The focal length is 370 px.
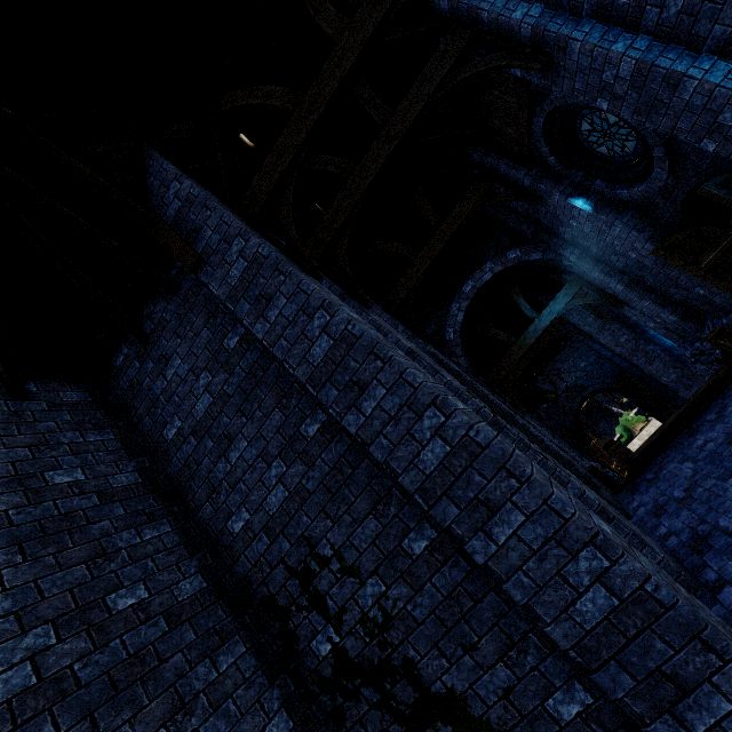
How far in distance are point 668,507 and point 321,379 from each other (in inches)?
227

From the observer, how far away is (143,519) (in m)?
4.20

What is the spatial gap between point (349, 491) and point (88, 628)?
2.44 meters

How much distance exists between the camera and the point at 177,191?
476 centimetres

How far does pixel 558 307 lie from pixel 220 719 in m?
12.2

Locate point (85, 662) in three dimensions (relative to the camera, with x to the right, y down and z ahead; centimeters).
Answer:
(-222, 235, 289)

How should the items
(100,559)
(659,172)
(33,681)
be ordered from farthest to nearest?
(659,172)
(100,559)
(33,681)

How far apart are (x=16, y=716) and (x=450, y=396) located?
3.92 metres

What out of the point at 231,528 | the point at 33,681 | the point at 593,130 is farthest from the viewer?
the point at 593,130

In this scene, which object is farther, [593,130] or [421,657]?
[593,130]

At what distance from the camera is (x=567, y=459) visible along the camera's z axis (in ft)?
25.2

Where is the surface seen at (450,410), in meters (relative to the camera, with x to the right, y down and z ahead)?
(0.71, 0.37, 3.09)

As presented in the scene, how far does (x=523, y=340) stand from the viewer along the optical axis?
11.9 metres

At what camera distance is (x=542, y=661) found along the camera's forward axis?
2.90 m

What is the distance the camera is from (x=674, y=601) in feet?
7.85

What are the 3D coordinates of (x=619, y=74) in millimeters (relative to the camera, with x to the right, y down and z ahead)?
(3293, -3784, 4758)

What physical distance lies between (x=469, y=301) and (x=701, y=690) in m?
10.5

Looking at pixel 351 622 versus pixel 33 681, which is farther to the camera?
pixel 351 622

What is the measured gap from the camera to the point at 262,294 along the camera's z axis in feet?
13.2

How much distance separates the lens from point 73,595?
10.5 feet

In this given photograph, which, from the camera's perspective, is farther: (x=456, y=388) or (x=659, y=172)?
(x=659, y=172)

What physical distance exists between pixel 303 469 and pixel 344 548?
89 centimetres

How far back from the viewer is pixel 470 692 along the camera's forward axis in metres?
3.09
